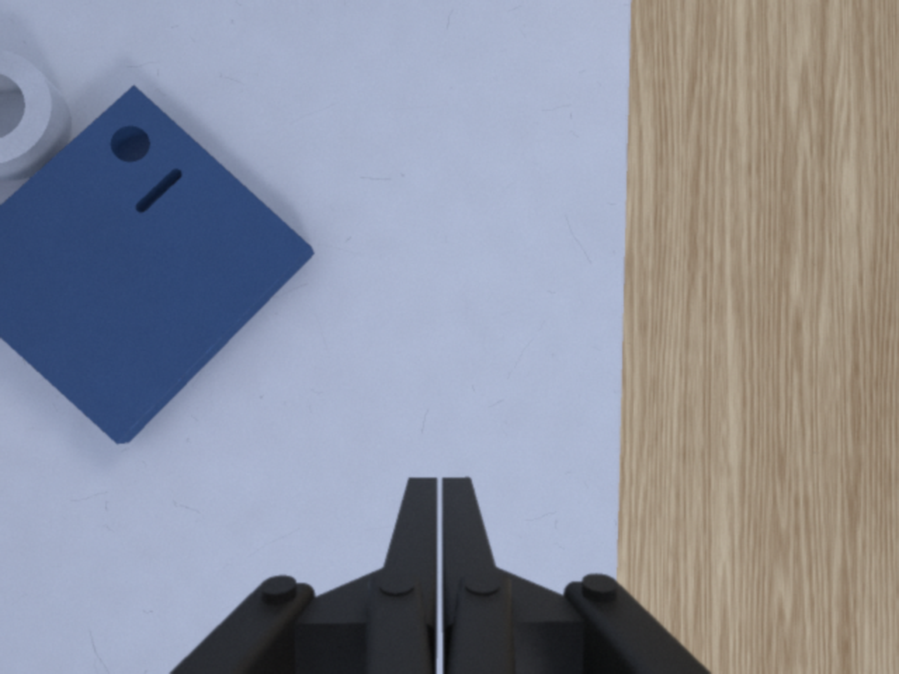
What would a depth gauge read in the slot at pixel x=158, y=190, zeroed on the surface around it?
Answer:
about 0.9 centimetres
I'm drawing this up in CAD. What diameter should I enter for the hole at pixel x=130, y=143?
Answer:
about 1.7 centimetres
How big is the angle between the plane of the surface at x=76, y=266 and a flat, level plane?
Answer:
about 0 degrees
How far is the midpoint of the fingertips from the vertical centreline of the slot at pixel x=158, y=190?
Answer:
about 16.8 centimetres
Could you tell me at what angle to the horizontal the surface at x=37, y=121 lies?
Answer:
about 0 degrees
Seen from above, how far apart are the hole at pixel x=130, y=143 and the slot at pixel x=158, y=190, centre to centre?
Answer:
about 2.5 centimetres
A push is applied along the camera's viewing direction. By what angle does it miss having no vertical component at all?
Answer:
about 81 degrees
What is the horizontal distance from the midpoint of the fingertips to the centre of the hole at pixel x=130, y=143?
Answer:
about 19.3 centimetres
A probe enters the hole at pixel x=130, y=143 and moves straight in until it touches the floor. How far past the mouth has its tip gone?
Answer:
about 1.0 centimetres
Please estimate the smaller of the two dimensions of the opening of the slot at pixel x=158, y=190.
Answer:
about 0.5 centimetres
